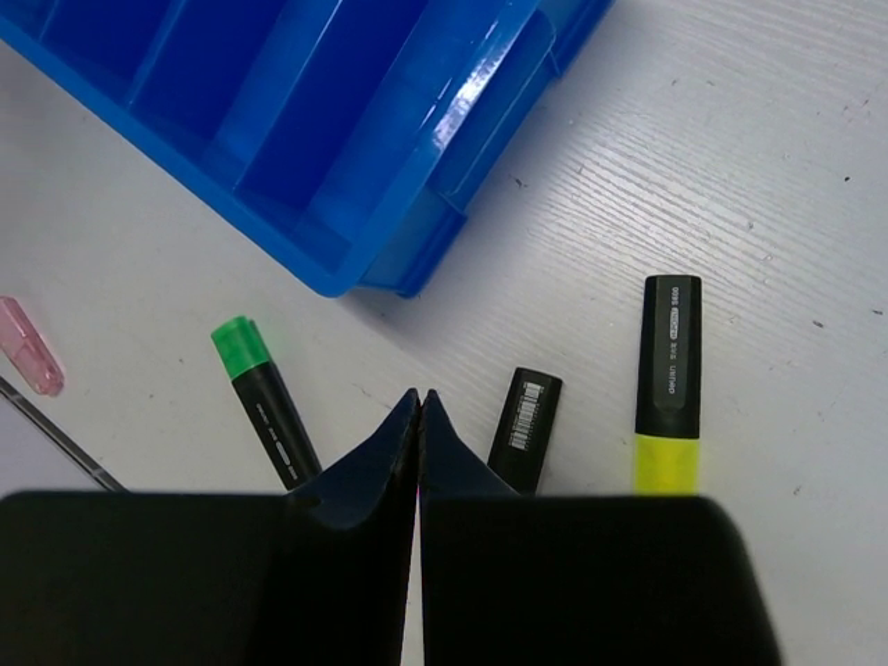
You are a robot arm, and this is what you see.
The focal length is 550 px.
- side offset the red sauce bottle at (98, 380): not in this picture
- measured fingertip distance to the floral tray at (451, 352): not in frame
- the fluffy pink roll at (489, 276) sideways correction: not in this picture
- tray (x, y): (348, 154)
